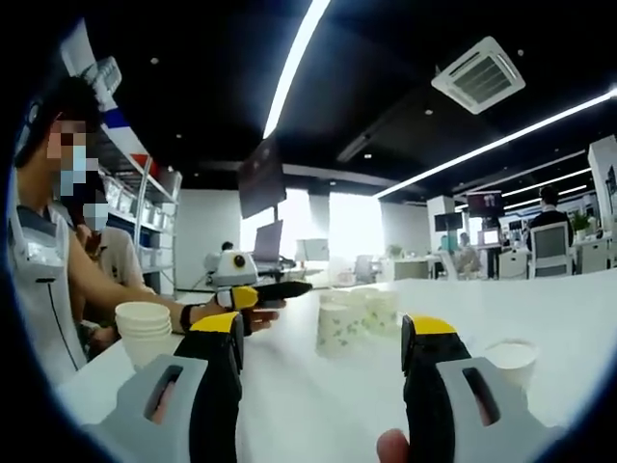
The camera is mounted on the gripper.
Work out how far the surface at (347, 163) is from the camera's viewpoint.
roughly 436.8 centimeters
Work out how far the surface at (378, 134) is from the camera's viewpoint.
roughly 320.7 centimeters
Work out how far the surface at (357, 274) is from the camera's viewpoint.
roughly 359.5 centimeters
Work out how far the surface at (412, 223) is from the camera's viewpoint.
roughly 573.2 centimeters
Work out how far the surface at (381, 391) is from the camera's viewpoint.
roughly 17.2 centimeters
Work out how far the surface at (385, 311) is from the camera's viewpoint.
roughly 36.7 centimeters
